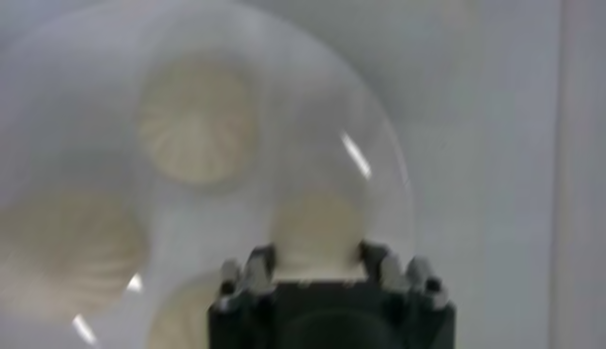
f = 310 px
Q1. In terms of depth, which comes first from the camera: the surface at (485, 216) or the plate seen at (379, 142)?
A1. The nearer one is the plate seen at (379, 142).

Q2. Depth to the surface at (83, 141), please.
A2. I'd estimate 19.8 centimeters.

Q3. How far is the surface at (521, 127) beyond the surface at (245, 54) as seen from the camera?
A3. Depth difference is 9.8 centimeters.

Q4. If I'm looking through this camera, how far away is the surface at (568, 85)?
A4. Maybe 32.8 centimeters.

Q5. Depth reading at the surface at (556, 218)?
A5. Somewhere near 33.6 centimeters.

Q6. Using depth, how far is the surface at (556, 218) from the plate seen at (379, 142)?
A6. Around 24.5 centimeters, point to point.

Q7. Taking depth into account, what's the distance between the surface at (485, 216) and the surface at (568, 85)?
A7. That's roughly 17.0 centimeters.

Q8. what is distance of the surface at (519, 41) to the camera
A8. It's roughly 31.1 centimeters from the lens.

